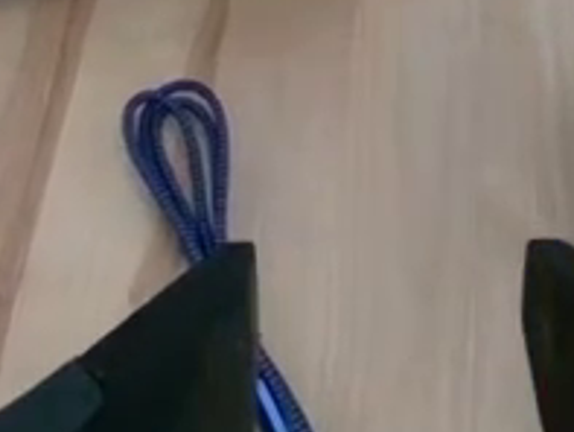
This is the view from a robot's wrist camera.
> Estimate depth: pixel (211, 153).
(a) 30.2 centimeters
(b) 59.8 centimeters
a
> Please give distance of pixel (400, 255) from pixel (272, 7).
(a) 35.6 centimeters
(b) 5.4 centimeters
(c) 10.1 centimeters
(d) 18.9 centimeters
c
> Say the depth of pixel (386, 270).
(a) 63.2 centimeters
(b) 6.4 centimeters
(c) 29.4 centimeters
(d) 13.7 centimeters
c
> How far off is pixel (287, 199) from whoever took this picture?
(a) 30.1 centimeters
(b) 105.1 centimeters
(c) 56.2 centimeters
a
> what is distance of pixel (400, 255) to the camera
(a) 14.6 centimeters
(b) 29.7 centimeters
b
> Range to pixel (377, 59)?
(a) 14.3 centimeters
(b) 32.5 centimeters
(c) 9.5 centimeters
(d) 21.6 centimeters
b
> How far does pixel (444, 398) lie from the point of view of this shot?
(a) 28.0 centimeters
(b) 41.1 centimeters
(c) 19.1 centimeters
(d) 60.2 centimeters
a
